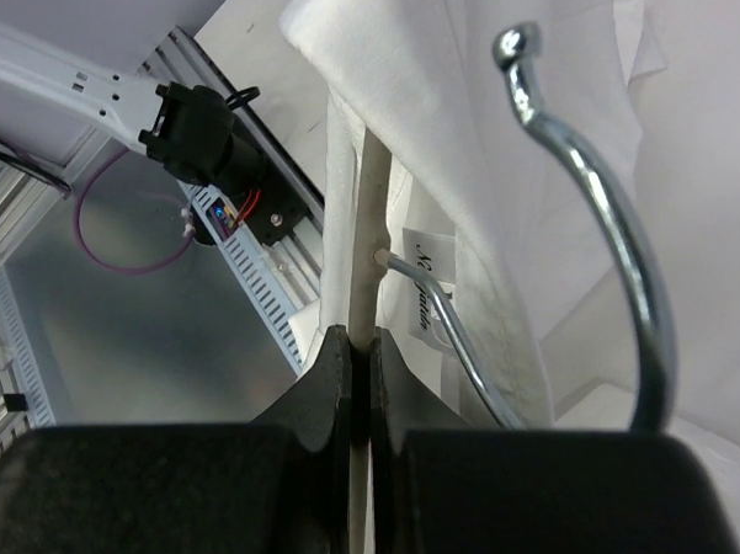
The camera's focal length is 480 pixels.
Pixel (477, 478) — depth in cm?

~3.5 centimeters

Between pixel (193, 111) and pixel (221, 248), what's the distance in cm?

~17.4 centimeters

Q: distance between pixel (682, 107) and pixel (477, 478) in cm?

~47.7 centimeters

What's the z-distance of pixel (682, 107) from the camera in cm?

~40.5 centimeters

